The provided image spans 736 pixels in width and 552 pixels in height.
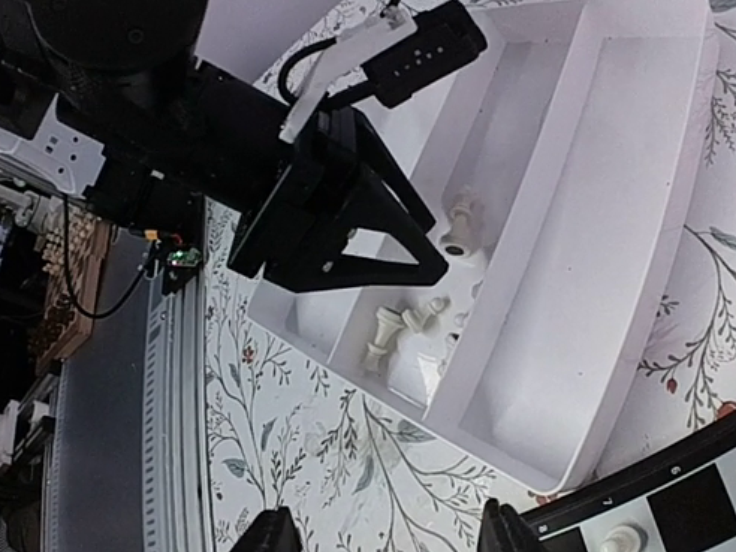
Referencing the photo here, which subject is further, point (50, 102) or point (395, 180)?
point (395, 180)

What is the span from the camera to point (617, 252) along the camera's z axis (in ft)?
0.767

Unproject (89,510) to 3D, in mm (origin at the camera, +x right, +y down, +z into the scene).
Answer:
(-362, 305, 547)

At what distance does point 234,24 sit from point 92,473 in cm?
62.9

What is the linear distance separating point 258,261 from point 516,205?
0.136m

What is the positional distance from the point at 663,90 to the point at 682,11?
4.9cm

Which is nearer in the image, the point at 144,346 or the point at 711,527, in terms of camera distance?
the point at 711,527

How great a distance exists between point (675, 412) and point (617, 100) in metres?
0.176

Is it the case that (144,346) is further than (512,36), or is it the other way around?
(144,346)

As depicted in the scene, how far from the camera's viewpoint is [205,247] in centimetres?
54.5

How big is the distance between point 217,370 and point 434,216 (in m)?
0.246

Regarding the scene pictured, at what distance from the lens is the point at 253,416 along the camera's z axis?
0.383 m

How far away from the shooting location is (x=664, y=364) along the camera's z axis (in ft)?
0.660

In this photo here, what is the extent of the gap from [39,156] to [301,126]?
362 millimetres

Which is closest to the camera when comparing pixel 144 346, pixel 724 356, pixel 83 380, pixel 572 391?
pixel 724 356

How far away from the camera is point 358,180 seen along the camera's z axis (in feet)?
0.680

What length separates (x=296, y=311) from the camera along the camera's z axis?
389 millimetres

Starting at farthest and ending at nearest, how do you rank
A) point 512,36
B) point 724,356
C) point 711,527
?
point 512,36 > point 724,356 > point 711,527

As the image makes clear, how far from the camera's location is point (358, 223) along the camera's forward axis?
217 mm

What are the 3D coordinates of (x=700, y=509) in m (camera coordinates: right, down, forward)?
(0.129, 0.091, 0.155)

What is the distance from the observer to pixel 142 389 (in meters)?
0.533

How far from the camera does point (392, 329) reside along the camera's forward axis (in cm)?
30.6

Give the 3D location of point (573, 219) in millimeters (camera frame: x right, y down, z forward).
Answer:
(110, -30, 257)
